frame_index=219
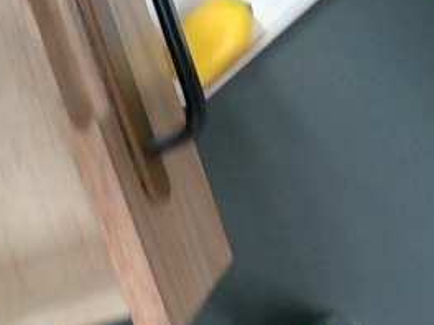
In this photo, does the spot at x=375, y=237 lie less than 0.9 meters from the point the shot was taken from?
yes
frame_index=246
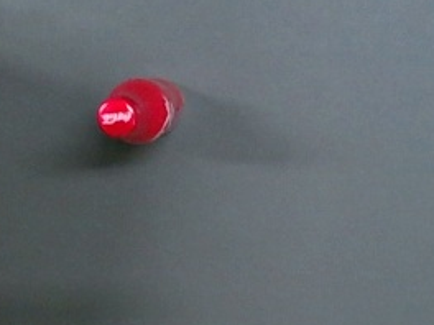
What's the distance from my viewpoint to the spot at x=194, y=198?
0.635 meters
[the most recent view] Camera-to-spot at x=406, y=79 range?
0.611 meters
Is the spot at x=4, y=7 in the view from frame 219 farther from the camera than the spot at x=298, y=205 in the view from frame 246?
no
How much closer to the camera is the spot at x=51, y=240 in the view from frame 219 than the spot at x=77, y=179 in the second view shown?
0.290 meters
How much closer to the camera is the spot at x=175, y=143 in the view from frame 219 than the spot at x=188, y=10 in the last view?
0.334 meters
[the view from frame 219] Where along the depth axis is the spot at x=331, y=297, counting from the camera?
0.542 meters
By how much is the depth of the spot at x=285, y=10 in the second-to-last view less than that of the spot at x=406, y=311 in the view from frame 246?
0.123 meters
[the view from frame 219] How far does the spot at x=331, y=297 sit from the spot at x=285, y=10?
0.245 meters
